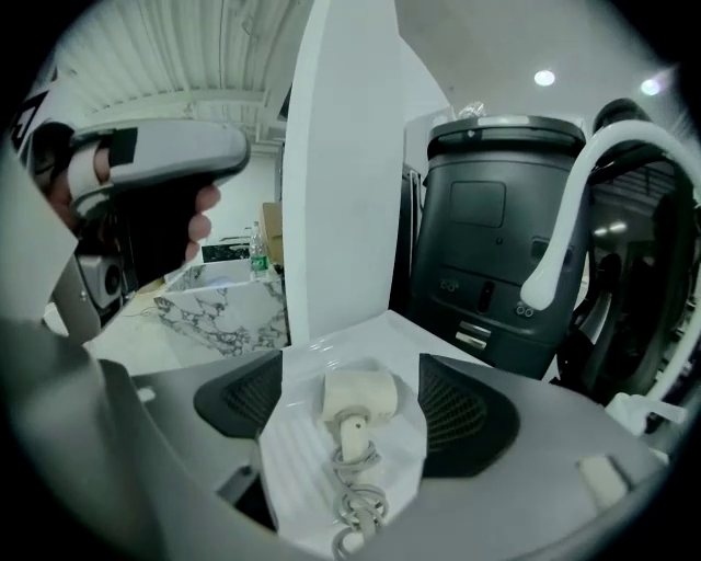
I want to know how far the dark appliance at [498, 220] is from the camera. Answer: 33.6 centimetres
how far is it pixel [275, 281] to the dark appliance at [498, 220] Answer: 70.4 centimetres
Determine the distance from pixel [496, 361] to pixel [268, 309]. Answer: 76.9 centimetres
